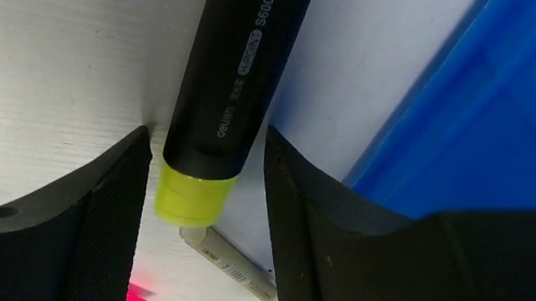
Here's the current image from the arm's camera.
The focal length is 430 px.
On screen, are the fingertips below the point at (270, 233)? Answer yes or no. no
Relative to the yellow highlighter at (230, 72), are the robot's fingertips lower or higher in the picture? lower
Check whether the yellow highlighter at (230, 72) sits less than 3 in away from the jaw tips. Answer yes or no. yes
